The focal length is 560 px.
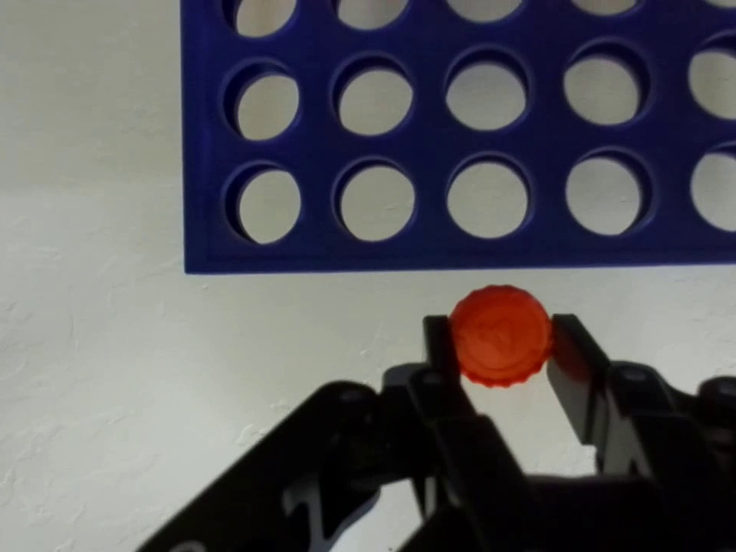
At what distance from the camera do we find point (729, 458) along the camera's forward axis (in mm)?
114

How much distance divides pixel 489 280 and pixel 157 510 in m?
0.225

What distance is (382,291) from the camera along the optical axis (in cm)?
31.7

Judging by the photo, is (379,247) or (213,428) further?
(213,428)

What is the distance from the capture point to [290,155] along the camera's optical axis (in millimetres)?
175

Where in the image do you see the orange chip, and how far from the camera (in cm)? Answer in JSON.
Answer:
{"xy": [501, 336], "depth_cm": 15.5}

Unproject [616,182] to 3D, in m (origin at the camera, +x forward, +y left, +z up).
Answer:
(0.317, -0.143, 0.054)

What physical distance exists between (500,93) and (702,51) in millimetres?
167

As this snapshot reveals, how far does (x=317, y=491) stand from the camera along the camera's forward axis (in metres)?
0.101

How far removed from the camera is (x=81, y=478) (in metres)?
0.319

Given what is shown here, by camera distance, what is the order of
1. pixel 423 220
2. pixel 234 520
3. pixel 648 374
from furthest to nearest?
pixel 423 220, pixel 648 374, pixel 234 520

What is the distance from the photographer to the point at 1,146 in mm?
318

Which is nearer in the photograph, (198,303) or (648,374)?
(648,374)

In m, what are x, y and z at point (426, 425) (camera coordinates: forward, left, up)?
(0.106, -0.011, -0.028)

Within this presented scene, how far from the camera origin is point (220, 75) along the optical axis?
0.178 metres

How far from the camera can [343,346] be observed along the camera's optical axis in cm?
31.8

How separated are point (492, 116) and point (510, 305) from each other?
8.02 inches

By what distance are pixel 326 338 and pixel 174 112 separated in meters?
0.150

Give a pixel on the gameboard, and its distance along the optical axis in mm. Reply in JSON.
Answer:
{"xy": [546, 139], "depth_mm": 164}
